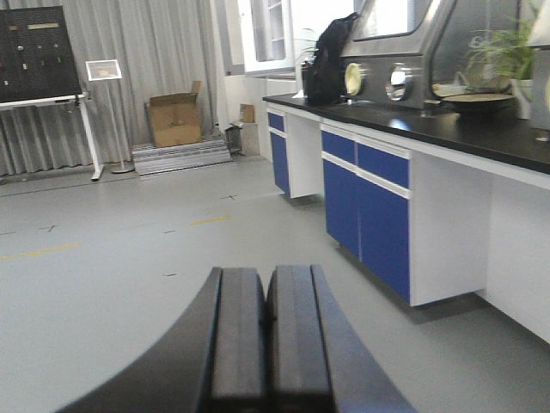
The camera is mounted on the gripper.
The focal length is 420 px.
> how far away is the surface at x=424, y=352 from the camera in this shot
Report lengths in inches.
56.8 in or so.
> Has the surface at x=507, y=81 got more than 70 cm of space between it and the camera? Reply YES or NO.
YES.
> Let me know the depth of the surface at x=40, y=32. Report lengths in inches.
151.3 in, roughly.
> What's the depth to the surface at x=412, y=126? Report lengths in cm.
142.7 cm.
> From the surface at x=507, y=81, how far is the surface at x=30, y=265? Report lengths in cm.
Close to 252.8 cm.
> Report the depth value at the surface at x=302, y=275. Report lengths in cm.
The depth is 11.0 cm.
